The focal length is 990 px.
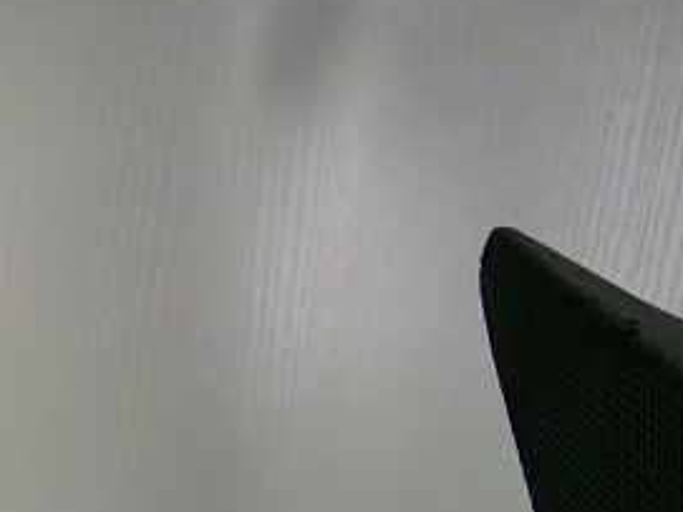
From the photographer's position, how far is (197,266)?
38.3cm

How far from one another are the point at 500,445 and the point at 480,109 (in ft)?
0.415

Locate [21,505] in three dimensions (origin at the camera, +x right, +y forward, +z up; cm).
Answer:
(-13.6, 42.1, -10.6)

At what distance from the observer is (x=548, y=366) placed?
127mm

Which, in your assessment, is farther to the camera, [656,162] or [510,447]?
[510,447]

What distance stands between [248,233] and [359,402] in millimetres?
77

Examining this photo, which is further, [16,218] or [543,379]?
[16,218]

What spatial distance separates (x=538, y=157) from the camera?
0.361 metres

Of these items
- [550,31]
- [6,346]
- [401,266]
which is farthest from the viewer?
[6,346]

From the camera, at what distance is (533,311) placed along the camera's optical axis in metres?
0.132

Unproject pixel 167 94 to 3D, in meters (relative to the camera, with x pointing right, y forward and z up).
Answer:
(-0.066, 0.366, 0.061)

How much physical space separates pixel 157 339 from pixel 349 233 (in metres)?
0.088

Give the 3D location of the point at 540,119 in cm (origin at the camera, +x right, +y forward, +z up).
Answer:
(6.9, 35.7, 4.8)

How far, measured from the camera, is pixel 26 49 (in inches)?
14.42

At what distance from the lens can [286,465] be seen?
0.403 meters

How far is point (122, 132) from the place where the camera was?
14.64 inches

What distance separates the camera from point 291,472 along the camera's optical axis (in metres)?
0.404

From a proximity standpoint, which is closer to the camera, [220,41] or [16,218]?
[220,41]

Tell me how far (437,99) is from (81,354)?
17.4 centimetres

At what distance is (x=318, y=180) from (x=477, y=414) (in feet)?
0.347

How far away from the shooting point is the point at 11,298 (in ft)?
1.296

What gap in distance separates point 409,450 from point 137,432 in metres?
0.108

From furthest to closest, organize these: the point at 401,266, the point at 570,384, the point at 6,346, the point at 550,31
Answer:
the point at 6,346
the point at 401,266
the point at 550,31
the point at 570,384
